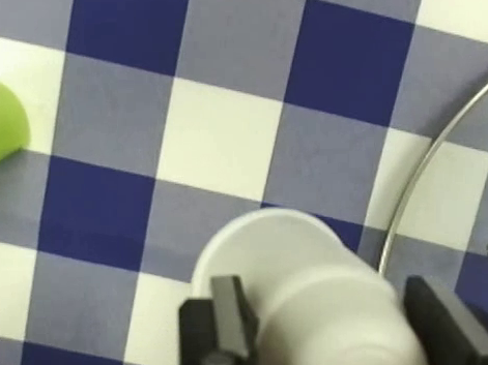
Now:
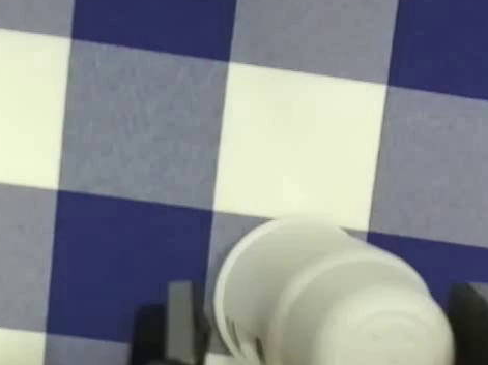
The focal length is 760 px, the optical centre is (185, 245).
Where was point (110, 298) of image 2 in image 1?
[111, 29]
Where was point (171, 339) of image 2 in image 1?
on the gripper
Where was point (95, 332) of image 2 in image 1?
[99, 54]
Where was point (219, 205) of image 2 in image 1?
out of view
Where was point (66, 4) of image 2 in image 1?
out of view
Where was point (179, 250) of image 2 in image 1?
out of view
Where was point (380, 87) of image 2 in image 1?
out of view
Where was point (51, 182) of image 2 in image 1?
out of view
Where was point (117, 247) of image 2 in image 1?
out of view
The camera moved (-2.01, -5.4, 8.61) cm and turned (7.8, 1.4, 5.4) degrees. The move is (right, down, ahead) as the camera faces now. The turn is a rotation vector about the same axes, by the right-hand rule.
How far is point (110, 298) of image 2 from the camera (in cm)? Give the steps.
In image 1: (111, 29)
Lens distortion: small
Corrected for the turn = (111, 29) rotated by (-7.8, -1.4, -5.4) degrees = (80, 145)
Disparity in y = 145 − 298 = -153 px
Pixels from centre = 145 − 245 = -100 px
Depth = (focal length × move down − pixels from centre × move ahead) / disparity = (760 × (-5.4) − (-100) × 8.61) / (-153) = (-4104 − (-861)) / (-153) = -3243 / (-153) = 21.2 cm
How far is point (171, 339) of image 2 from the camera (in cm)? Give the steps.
In image 1: it moves with the camera, so can't triangulate
Estimated depth ≈ 13.8 cm
